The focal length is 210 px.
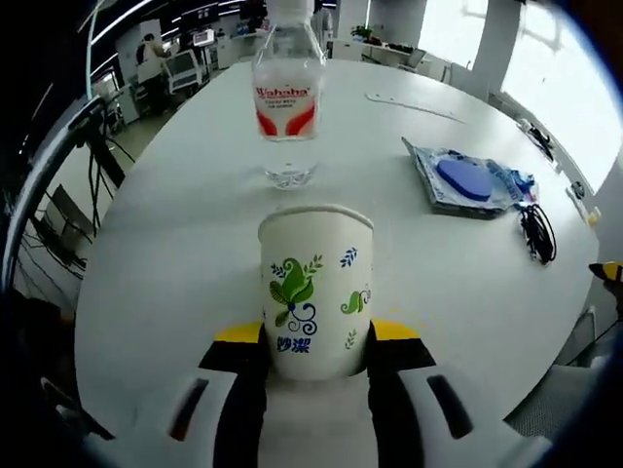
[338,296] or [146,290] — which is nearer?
[338,296]

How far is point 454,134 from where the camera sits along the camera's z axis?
334 millimetres

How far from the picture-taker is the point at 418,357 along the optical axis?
0.067 metres

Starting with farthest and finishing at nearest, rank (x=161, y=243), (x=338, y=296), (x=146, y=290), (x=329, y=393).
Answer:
1. (x=161, y=243)
2. (x=146, y=290)
3. (x=329, y=393)
4. (x=338, y=296)

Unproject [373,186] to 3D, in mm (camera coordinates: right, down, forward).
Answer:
(61, -50, 217)

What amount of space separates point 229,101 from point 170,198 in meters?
0.287

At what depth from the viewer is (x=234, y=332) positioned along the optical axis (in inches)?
3.57

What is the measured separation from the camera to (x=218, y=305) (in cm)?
14.0

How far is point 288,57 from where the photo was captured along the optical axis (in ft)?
0.324

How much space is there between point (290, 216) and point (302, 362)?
67 mm

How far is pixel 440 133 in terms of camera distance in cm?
32.3

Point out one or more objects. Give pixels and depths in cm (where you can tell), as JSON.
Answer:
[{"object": "crinkled blue plastic packet", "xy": [445, 198], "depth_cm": 19.9}, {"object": "smooth white worktop", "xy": [185, 244], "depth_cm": 16.7}, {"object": "paper cup", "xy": [313, 291], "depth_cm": 8.4}, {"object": "clear plastic water bottle", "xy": [288, 93]}]

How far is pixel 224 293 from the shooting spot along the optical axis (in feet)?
0.479

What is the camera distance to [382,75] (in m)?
0.552

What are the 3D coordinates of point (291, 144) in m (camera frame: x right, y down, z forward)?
(-0.021, -0.071, 0.156)

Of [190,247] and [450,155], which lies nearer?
[190,247]

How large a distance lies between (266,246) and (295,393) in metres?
0.106

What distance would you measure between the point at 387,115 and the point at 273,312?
387 millimetres
